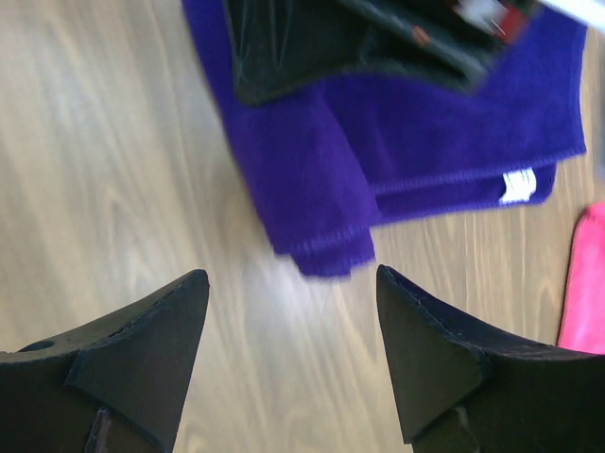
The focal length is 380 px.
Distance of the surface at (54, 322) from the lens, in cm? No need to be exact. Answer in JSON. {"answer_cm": 22}
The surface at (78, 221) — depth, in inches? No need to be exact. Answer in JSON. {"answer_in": 9}
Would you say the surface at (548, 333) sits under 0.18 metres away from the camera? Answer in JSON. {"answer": false}
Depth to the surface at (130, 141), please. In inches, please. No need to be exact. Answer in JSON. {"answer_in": 8}
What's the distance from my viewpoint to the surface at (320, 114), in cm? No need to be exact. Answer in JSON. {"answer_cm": 19}
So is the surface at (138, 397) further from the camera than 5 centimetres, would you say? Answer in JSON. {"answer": true}
